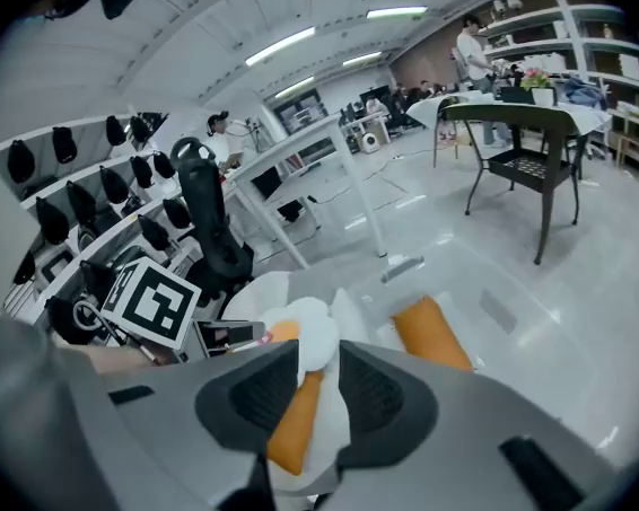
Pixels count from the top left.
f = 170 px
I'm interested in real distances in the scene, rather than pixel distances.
distance from the point at column 331, row 223 to the point at column 194, row 206? Answer: ~121.3 centimeters
Note to self: check how much farther the point at column 331, row 223 is from the camera than the point at column 209, row 219. Answer: ~86.8 centimeters
How far is the point at column 198, row 331 away from the point at column 232, row 108? Answer: ~561.2 centimeters
how far apart the point at column 252, row 175 and the point at column 449, row 210 Answer: ~126.7 centimeters
Depth reading at the point at column 232, row 108? Answer: ~342.8 centimeters
